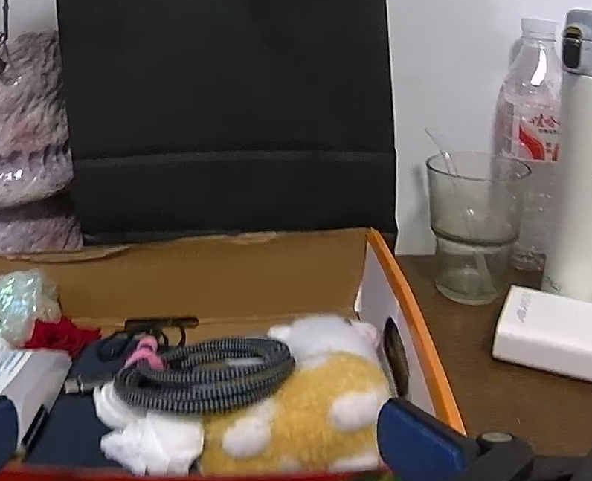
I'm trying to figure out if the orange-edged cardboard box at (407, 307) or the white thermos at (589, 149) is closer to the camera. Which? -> The orange-edged cardboard box
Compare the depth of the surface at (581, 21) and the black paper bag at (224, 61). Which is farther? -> The black paper bag at (224, 61)
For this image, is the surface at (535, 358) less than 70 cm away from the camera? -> Yes
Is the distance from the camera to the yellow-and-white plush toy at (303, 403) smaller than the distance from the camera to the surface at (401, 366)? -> Yes
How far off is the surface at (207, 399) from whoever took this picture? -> About 24.3 cm
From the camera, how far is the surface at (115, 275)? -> About 40.5 cm
